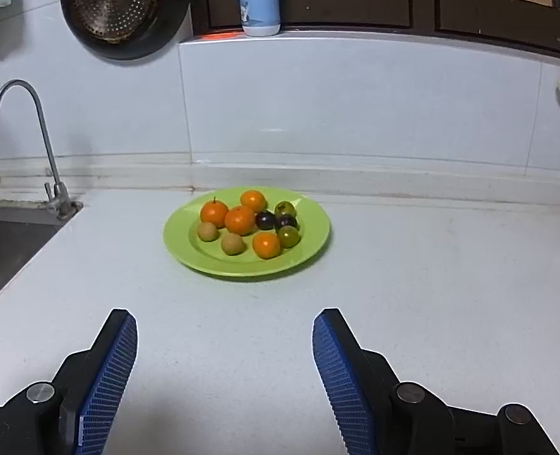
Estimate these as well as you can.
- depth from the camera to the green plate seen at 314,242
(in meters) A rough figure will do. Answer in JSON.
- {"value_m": 0.48}
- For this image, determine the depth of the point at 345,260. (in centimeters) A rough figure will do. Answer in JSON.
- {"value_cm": 47}
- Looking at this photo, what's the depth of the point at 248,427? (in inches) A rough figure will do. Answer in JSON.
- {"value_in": 11}
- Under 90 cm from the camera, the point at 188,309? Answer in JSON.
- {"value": true}
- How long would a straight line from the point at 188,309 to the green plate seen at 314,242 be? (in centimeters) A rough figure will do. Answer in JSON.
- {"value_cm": 17}
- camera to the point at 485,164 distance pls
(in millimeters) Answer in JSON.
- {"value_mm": 583}
